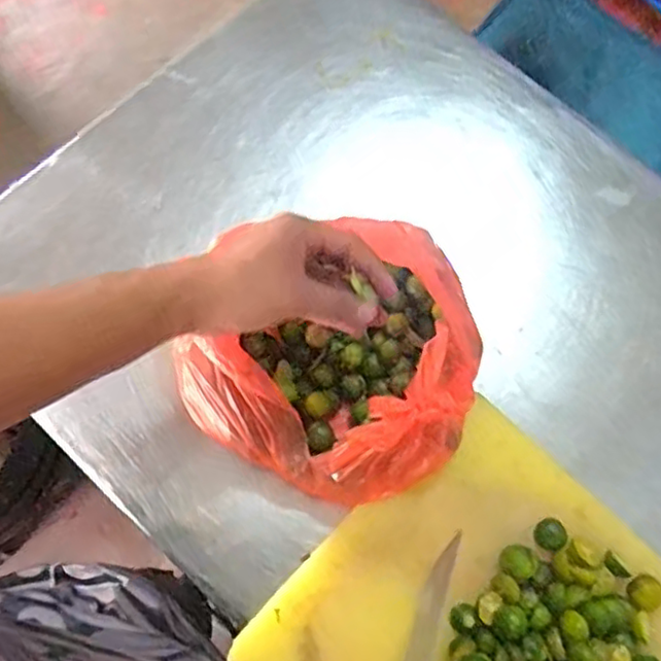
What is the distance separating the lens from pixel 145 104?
692 mm

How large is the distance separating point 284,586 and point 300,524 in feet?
0.17

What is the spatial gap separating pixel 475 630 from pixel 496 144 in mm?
467

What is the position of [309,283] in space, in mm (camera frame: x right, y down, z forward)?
(-15, -32, 466)

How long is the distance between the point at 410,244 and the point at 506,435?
18.2 cm

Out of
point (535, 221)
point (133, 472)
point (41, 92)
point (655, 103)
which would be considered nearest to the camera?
point (133, 472)

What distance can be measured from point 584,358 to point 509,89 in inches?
11.69

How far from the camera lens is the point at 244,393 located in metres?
0.55

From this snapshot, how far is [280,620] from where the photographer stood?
53.0 centimetres

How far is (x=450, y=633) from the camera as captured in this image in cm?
52.9

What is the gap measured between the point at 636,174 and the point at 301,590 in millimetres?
529

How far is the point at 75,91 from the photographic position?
1584 millimetres

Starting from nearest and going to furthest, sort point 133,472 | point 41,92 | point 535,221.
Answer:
point 133,472, point 535,221, point 41,92

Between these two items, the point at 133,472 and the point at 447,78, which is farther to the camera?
the point at 447,78

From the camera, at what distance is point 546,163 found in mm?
707

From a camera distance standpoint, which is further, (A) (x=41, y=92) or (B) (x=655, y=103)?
(A) (x=41, y=92)

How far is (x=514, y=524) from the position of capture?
564 millimetres

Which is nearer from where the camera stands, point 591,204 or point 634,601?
point 634,601

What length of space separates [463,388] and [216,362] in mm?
206

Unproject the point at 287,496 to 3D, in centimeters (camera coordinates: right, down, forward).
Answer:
(-3.7, 14.4, 58.7)

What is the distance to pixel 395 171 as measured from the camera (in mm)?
690

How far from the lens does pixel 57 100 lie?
5.175 feet

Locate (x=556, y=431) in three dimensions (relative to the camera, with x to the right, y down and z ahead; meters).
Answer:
(0.200, 0.090, 0.599)
